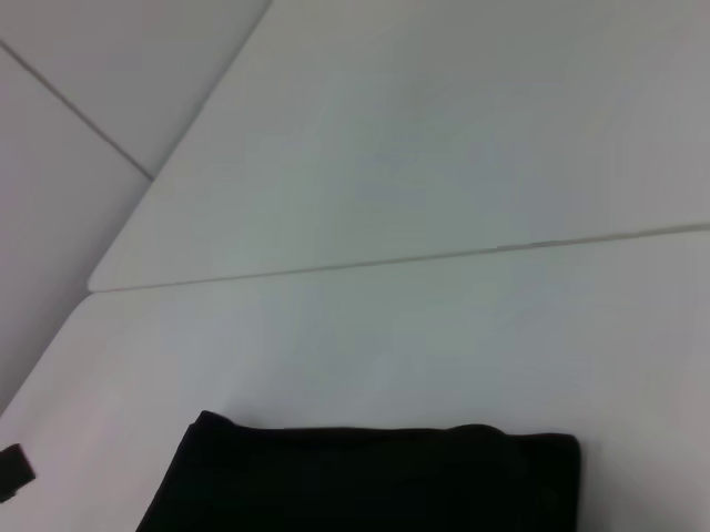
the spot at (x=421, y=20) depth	26.6in
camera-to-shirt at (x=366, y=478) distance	13.7in
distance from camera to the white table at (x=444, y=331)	15.4in
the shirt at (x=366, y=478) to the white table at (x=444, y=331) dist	3.8in
